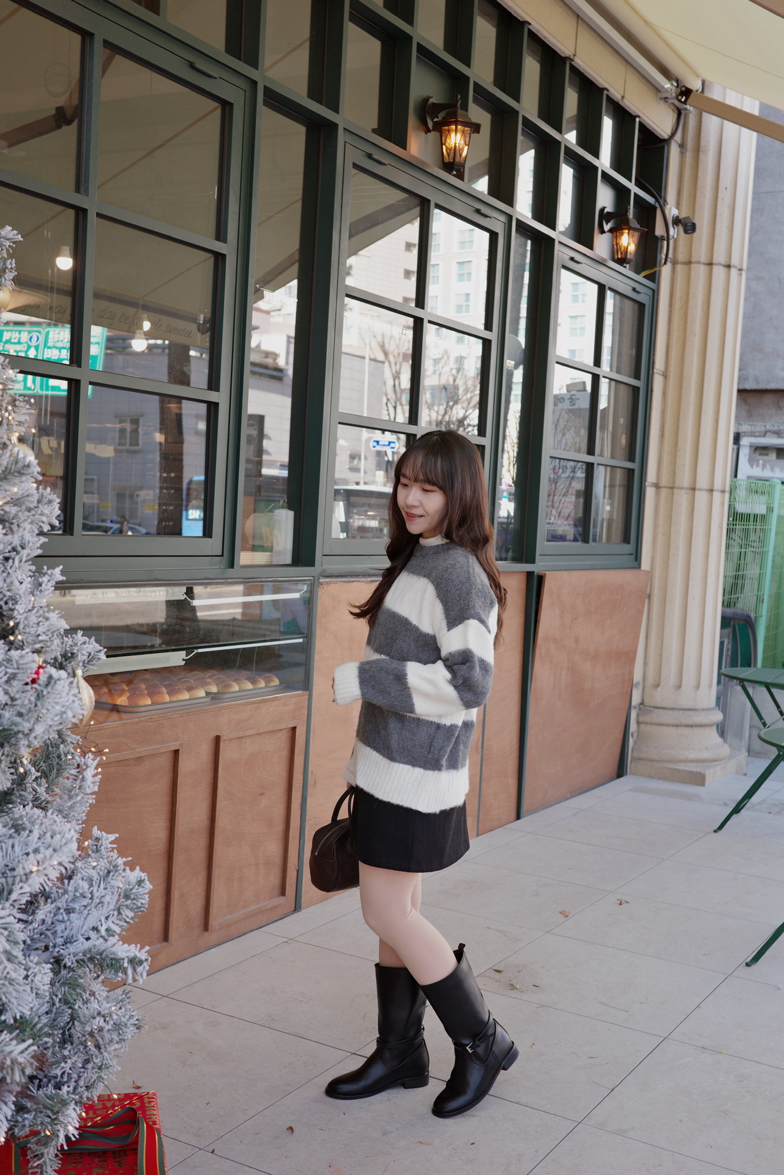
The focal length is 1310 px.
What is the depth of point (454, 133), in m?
4.764
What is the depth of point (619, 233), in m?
6.327
